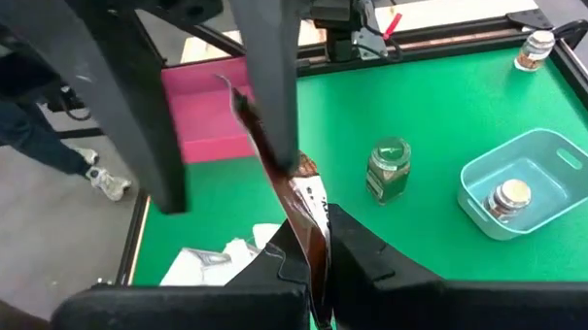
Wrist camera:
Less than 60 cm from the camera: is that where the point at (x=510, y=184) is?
Yes.

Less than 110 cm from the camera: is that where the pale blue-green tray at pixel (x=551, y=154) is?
Yes.

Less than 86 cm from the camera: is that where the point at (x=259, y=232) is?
Yes.

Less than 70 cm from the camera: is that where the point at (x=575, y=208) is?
Yes.

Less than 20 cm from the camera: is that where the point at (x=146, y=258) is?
No.

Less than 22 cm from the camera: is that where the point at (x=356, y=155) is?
No.

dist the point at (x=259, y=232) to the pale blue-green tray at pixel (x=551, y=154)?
42.0 cm.

